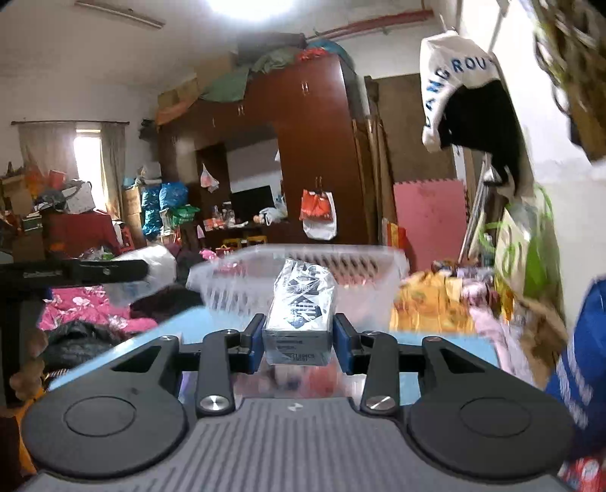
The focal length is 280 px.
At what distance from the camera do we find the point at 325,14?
7.588ft

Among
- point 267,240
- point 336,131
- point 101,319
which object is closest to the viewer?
point 101,319

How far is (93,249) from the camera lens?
2.510 metres

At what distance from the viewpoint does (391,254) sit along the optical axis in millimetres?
404

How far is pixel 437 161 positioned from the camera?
248.4 centimetres

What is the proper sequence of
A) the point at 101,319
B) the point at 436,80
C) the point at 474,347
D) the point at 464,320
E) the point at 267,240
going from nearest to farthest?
the point at 474,347
the point at 464,320
the point at 436,80
the point at 101,319
the point at 267,240

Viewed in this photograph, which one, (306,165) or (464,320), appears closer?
(464,320)

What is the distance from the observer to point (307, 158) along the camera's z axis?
2.558 metres

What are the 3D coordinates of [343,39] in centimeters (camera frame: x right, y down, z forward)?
(50.1, -247.3, 255.1)

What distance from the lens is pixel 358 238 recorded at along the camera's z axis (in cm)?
249.8

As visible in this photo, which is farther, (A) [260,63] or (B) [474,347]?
(A) [260,63]

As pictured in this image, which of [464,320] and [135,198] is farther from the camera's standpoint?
[135,198]

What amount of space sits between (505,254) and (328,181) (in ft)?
6.156

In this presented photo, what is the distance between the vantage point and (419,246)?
2.618 metres

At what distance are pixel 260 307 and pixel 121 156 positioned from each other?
4.094m

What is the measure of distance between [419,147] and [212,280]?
9.044ft

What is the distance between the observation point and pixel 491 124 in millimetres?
940

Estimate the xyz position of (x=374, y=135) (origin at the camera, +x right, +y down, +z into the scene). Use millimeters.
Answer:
(740, -1180, 2588)

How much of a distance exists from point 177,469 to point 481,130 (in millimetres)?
1360

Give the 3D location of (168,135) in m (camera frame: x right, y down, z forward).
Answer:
(-1.802, -1.608, 3.325)

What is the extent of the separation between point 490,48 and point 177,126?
3.530 meters

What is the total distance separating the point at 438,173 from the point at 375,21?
1.837 metres

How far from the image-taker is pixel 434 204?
2.492 metres
